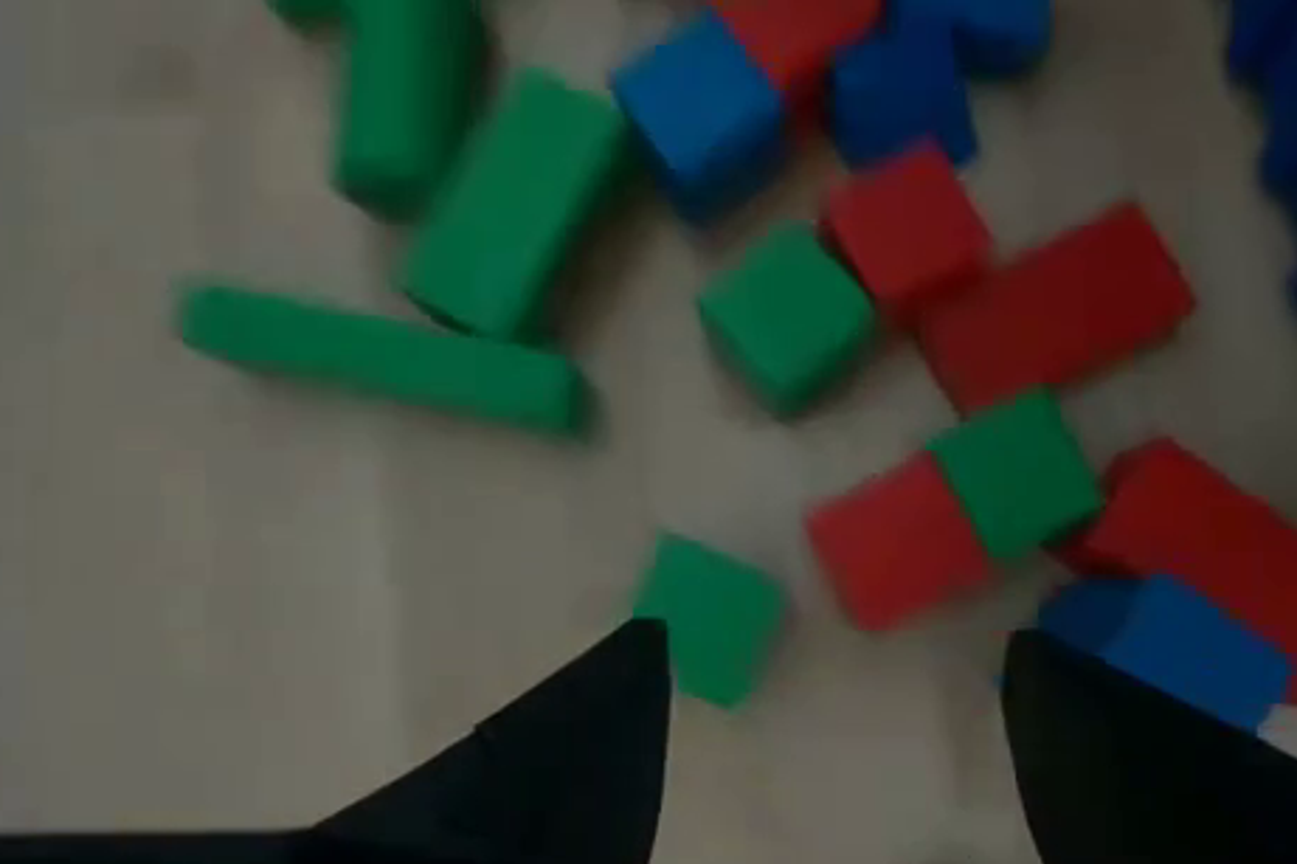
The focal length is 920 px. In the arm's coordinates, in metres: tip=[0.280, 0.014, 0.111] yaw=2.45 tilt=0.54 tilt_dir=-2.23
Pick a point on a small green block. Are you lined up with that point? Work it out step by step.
Small green block: pixel (704, 617)
Spot straight below the gripper: (804, 671)
Offset right in the picture ≈ -0.022 m
Offset up in the picture ≈ 0.011 m
Picture right, in the arm's axes = (cos(yaw), sin(yaw)) = (cos(2.45), sin(2.45)) = (-0.770, 0.638)
Picture up, in the arm's axes = (-sin(yaw), cos(yaw)) = (-0.638, -0.770)
Move = offset right · picture right + offset up · picture up = -0.022 · (-0.770, 0.638) + 0.011 · (-0.638, -0.770) = (0.010, -0.023) m
Target = tip + move = (0.280, 0.014) + (0.010, -0.023) = (0.290, -0.009) m
Length of the move = √(0.010² + (-0.023)²) = 0.025 m
Lined up (within 0.02 m)? 0.025 ≥ 0.02, so no
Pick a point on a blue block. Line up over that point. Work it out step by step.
Blue block: pixel (1197, 654)
Spot straight below the gripper: (804, 671)
Offset right in the picture ≈ 0.071 m
Offset up in the picture ≈ 0.003 m
Picture right, in the arm's axes = (cos(yaw), sin(yaw)) = (cos(2.45), sin(2.45)) = (-0.770, 0.638)
Picture up, in the arm's axes = (-sin(yaw), cos(yaw)) = (-0.638, -0.770)
Move = offset right · picture right + offset up · picture up = 0.071 · (-0.770, 0.638) + 0.003 · (-0.638, -0.770) = (-0.057, 0.043) m
Target = tip + move = (0.280, 0.014) + (-0.057, 0.043) = (0.223, 0.057) m
Length of the move = √((-0.057)² + 0.043²) = 0.071 m
Already lined up (within 0.02 m)? 0.071 ≥ 0.02, so no
